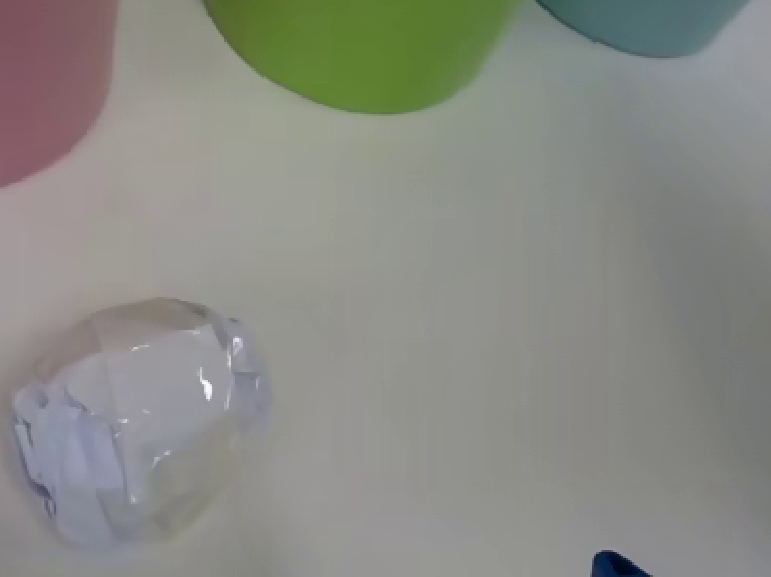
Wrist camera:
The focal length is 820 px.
the trash width estimate:
3.1 in
range to the trash:
8.6 in
